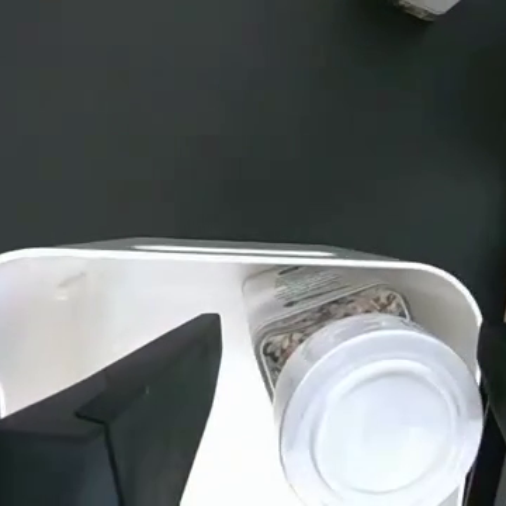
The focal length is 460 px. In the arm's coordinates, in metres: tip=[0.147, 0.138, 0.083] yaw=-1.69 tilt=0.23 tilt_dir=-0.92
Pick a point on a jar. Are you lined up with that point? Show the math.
Jar: pixel (373, 401)
Spot straight below the gripper: (354, 333)
Gap right in the picture ≈ -0.001 m
Gap up in the picture ≈ -0.007 m
Picture right, in the arm's axes = (cos(yaw), sin(yaw)) = (cos(-1.69), sin(-1.69)) = (-0.119, -0.993)
Picture up, in the arm's axes = (-sin(yaw), cos(yaw)) = (0.993, -0.119)
Move = gap right × picture right + gap up × picture up = -0.001 × (-0.119, -0.993) + (-0.007) × (0.993, -0.119) = (-0.007, 0.002) m
Goal = tip + move = (0.147, 0.138) + (-0.007, 0.002) = (0.140, 0.140) m
Distance to move = √((-0.007)² + 0.002²) = 0.007 m
Lined up (within 0.02 m)? 0.007 < 0.02, so yes
